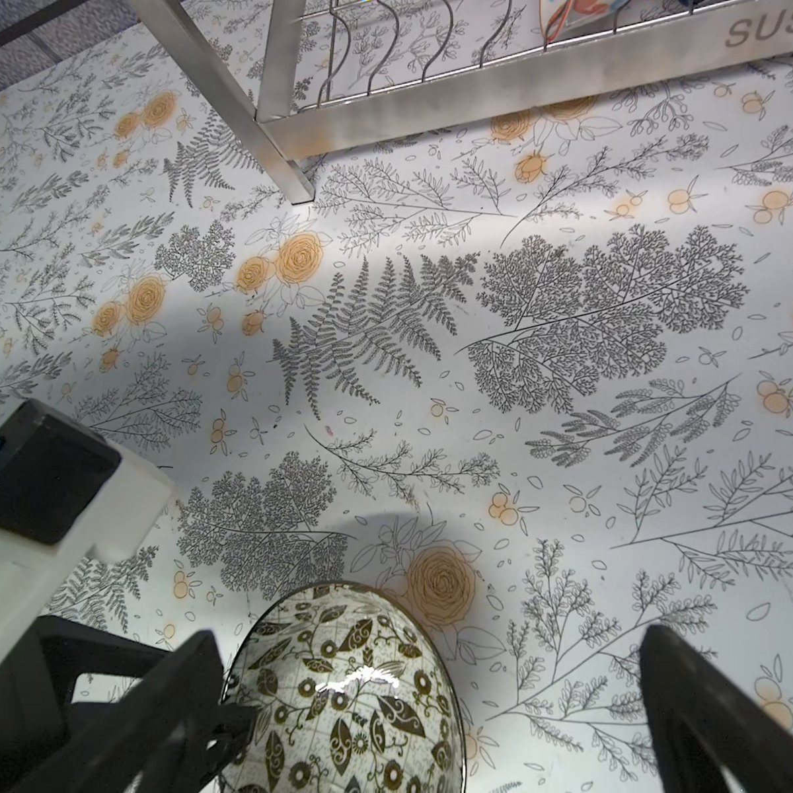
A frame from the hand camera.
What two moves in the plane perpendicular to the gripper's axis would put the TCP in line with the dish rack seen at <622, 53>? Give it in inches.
right by 3.9 in; up by 5.3 in

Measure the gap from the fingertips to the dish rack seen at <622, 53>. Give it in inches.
10.9 in

